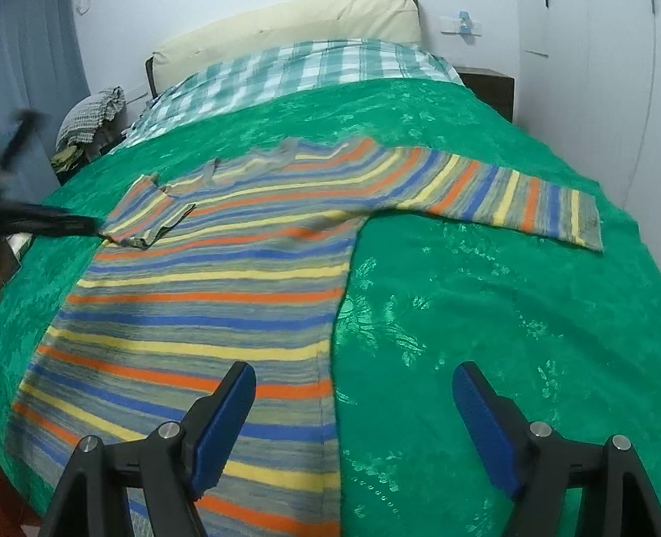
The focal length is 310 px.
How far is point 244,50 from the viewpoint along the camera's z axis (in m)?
1.296

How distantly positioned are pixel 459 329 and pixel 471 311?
0.057 ft

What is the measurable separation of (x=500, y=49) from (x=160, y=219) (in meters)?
1.916

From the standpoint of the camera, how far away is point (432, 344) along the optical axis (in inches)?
7.08

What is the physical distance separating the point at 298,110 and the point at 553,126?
1264 mm

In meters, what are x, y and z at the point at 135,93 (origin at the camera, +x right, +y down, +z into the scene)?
(-1.444, -1.287, 1.659)

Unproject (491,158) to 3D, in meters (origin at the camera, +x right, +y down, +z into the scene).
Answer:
(0.202, -0.144, 0.339)

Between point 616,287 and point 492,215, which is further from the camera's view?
point 492,215

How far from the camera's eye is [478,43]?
1272 mm

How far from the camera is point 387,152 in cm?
37.8

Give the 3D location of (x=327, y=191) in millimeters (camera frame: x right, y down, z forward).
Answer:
(-4, -85, 335)

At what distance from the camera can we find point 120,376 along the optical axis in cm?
19.3

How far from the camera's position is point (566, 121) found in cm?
97.6

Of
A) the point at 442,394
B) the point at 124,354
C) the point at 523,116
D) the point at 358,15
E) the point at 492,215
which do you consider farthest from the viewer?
the point at 523,116

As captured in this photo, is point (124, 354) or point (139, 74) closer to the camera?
point (124, 354)

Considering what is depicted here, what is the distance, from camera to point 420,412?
15.1 centimetres

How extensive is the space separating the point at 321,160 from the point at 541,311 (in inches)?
12.73

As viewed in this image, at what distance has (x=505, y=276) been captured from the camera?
20.5 centimetres

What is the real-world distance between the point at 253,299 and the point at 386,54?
1.402m

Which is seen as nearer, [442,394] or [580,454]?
[580,454]

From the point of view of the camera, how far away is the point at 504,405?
75mm

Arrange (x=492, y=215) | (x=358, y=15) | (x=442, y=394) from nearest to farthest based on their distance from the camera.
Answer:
(x=442, y=394) → (x=492, y=215) → (x=358, y=15)

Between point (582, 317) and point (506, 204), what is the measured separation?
0.137m
